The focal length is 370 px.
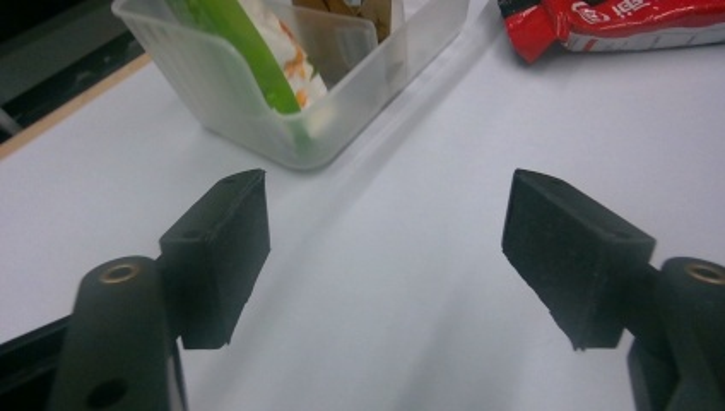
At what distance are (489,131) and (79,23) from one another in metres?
1.75

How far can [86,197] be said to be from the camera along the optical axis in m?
0.26

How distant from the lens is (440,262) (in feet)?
0.62

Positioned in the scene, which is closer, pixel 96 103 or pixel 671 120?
pixel 671 120

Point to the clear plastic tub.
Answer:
[257,103]

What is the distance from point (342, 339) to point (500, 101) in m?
0.20

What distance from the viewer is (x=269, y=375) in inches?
6.43

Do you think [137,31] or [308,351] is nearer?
[308,351]

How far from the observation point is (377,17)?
23.5cm

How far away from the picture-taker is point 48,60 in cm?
135.0

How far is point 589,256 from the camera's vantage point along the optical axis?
0.248ft

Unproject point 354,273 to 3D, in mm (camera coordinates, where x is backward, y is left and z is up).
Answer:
(-191, 4, -34)

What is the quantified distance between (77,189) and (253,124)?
152 millimetres

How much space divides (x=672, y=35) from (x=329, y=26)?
9.40 inches

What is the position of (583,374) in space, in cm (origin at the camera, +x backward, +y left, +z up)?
(-14.7, -8.8, -6.7)

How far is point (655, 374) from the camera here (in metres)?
0.06

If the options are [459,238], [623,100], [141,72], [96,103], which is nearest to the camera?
[459,238]

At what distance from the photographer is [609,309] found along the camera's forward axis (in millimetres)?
75
